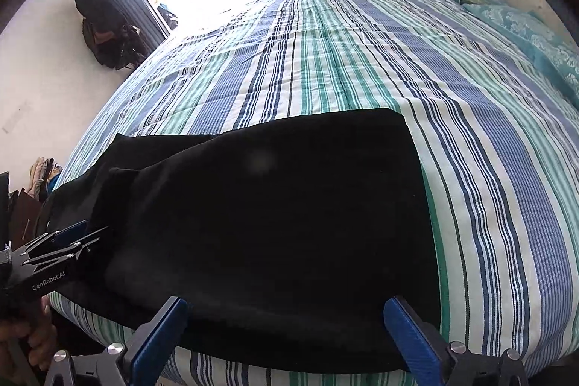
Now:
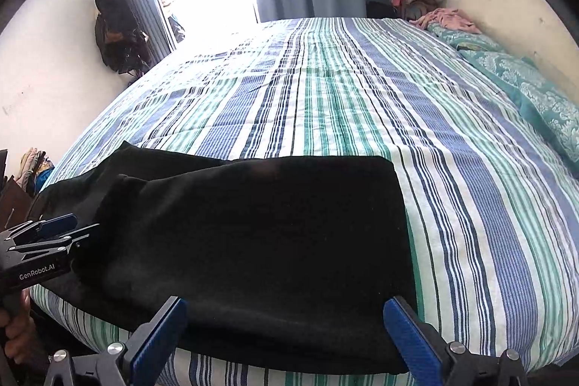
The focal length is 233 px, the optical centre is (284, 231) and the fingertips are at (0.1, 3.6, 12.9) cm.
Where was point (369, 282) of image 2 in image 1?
[380, 263]
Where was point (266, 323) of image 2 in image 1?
[267, 320]
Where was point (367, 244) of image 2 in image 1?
[376, 215]
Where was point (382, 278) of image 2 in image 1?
[397, 256]
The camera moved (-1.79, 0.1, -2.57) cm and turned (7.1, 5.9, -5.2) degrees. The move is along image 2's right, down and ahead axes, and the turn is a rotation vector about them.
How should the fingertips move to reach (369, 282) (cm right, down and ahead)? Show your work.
In image 1: (380, 263)
Lens distortion: small
With the camera's turn undone = (380, 263) rotated by (-7.1, -5.9, 5.2) degrees = (351, 299)
Disparity in x = 351 - 369 = -18 px
Pixels from centre = 351 - 284 = 67 px
Depth = (focal length · move right - pixels from centre · move ahead) / disparity = (233 · (-1.79) - 67 · (-2.57)) / (-18) = (-417.07 - (-172.19)) / (-18) = -244.88 / (-18) = 13.6 cm
Right of the camera ≈ 5.3 cm
Down from the camera ≈ 3.2 cm
From the fingertips = (right, down, depth) - fingertips = (5.3, 3.2, 13.6) - (0.1, 3.6, 12.9) = (5.2, -0.4, 0.7) cm
Between the fingers? no
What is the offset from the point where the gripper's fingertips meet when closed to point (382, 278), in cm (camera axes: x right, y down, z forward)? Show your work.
In image 1: (397, 256)
Lens distortion: small
With the camera's turn undone = (397, 256) rotated by (-7.1, -5.9, 5.2) degrees = (367, 293)
Disparity in x = 367 - 382 = -15 px
Pixels from centre = 367 - 284 = 83 px
Depth = (focal length · move right - pixels from centre · move ahead) / disparity = (233 · (-1.79) - 83 · (-2.57)) / (-15) = (-417.07 - (-213.31)) / (-15) = -203.76 / (-15) = 13.6 cm
Right of the camera ≈ 6.2 cm
Down from the camera ≈ 3.0 cm
From the fingertips = (right, down, depth) - fingertips = (6.2, 3.0, 13.6) - (0.1, 3.6, 12.9) = (6.1, -0.6, 0.7) cm
Between the fingers? no
